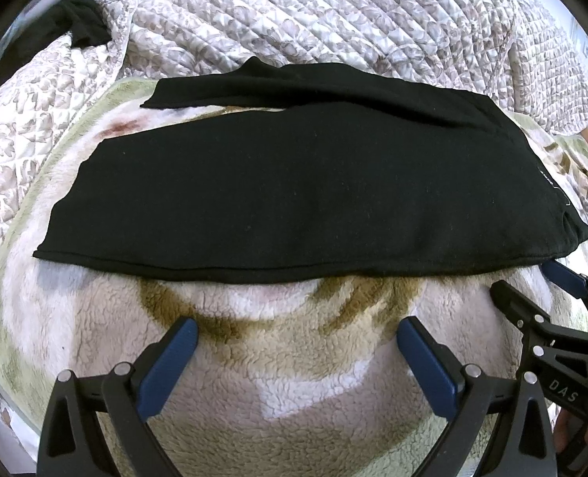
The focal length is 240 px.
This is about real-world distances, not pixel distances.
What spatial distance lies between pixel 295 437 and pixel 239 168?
157mm

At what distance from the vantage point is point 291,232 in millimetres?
127

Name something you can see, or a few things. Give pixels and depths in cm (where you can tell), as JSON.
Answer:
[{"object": "quilted floral bedspread", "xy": [319, 21]}, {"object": "fleece blanket", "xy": [283, 374], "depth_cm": 8.9}]

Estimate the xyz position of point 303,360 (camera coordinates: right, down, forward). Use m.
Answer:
(0.004, 0.052, 0.093)

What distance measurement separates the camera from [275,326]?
0.104 metres

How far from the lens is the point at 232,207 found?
0.137m

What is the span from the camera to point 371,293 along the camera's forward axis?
0.359 ft

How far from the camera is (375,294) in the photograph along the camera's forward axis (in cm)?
10.9

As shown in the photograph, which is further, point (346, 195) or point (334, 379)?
point (346, 195)

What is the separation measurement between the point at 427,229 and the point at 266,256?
0.095 metres

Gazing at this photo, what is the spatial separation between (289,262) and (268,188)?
5.3 centimetres

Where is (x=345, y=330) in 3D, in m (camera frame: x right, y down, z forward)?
(0.023, 0.041, 0.101)

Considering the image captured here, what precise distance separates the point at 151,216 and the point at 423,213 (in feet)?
0.558

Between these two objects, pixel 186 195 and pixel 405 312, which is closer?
pixel 405 312

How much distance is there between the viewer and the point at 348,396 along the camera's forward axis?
0.274 ft

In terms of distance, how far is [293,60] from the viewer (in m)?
0.321

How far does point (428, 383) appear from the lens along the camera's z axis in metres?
0.066

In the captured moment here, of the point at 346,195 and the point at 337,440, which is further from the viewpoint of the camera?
the point at 346,195
